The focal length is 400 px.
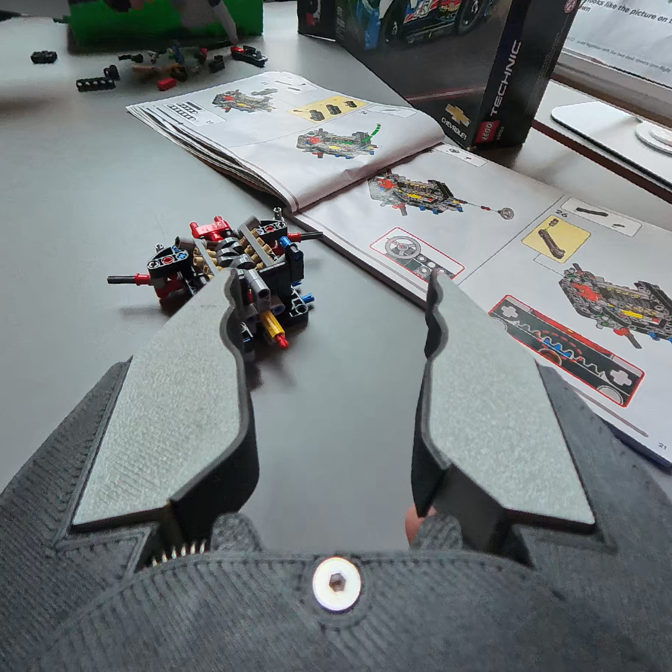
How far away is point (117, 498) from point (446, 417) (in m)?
0.06

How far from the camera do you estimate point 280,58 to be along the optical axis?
53.1 centimetres

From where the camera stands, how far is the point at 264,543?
0.531 feet

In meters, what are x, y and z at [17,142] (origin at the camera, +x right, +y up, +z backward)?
(-0.290, 0.179, -0.351)

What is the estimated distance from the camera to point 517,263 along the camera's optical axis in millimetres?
268

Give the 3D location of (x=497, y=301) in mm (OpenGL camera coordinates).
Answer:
(99, 23, -245)

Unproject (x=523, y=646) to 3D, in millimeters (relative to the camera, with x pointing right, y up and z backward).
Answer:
(21, -34, -47)

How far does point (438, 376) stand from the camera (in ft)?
0.29

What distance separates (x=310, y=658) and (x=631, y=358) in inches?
9.55

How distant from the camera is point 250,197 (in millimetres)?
312

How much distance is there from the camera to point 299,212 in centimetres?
29.6

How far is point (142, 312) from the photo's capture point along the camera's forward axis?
0.23 meters

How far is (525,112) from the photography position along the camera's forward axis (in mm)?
361

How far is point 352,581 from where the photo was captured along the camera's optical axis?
54 mm

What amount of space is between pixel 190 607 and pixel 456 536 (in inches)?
1.44
